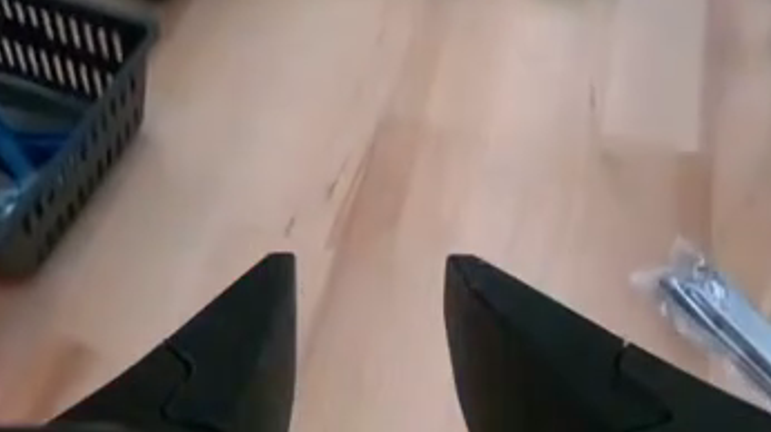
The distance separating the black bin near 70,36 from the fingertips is 23.0 cm.
